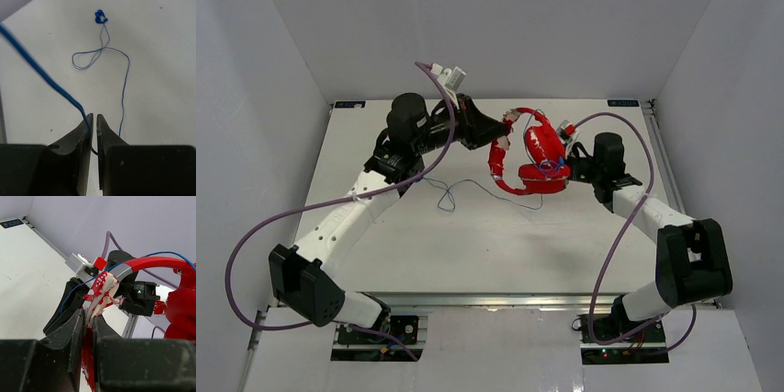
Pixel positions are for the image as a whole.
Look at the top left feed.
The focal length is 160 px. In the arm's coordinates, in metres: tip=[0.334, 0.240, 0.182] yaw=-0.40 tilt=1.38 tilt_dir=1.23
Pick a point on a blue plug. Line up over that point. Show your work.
Blue plug: pixel (101, 16)
Where the gripper would land: (125, 149)
Gap right in the image ≈ -0.043 m
Gap up in the image ≈ 0.364 m
Image right, in the arm's axes = (cos(yaw), sin(yaw)) = (cos(-0.40), sin(-0.40)) = (0.921, -0.389)
Image up, in the arm's axes = (-sin(yaw), cos(yaw)) = (0.389, 0.921)
Move = gap right × image right + gap up × image up = -0.043 × (0.921, -0.389) + 0.364 × (0.389, 0.921) = (0.102, 0.352) m
Target = tip + move = (0.334, 0.240) + (0.102, 0.352) = (0.436, 0.592) m
Length of the move = √(0.102² + 0.352²) = 0.366 m
Lined up before moving (within 0.02 m)? 0.366 ≥ 0.02, so no
